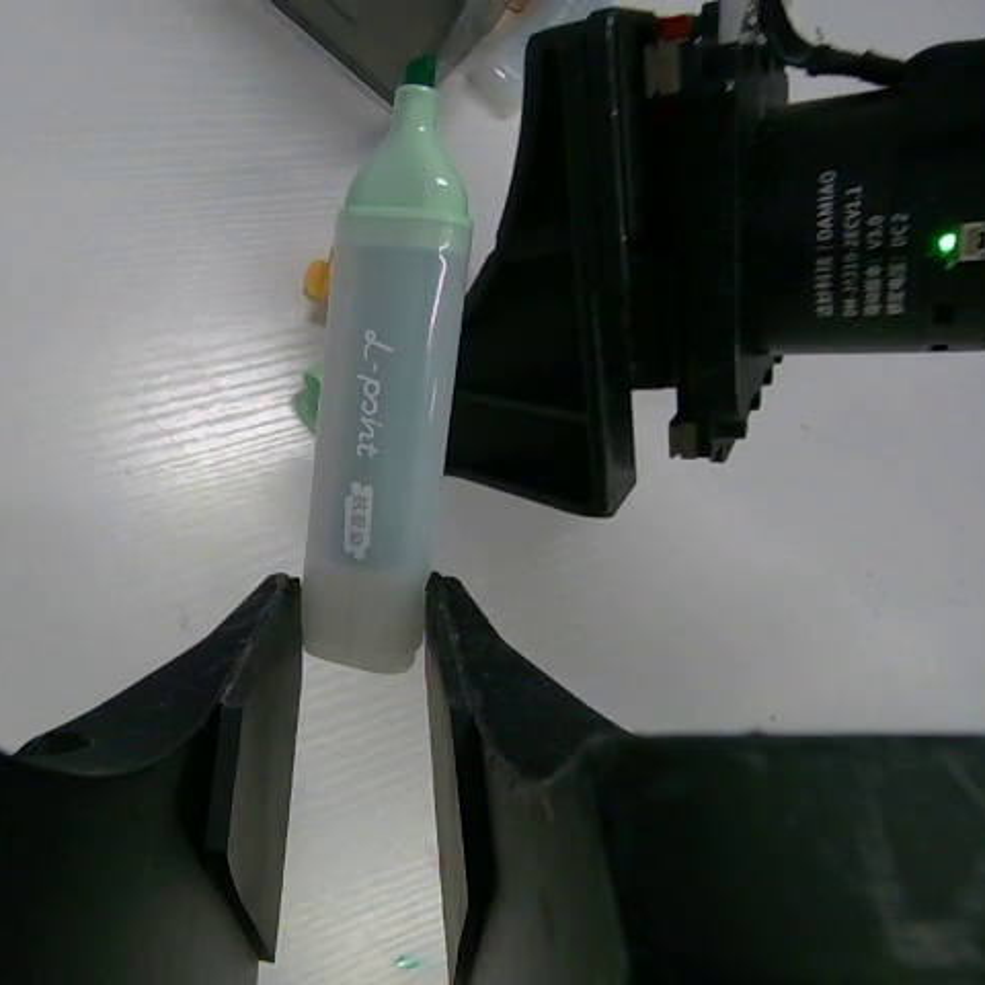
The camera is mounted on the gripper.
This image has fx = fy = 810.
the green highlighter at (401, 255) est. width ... 2.2 cm.
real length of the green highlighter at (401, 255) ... 10.1 cm.
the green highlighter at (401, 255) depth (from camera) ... 12.6 cm.
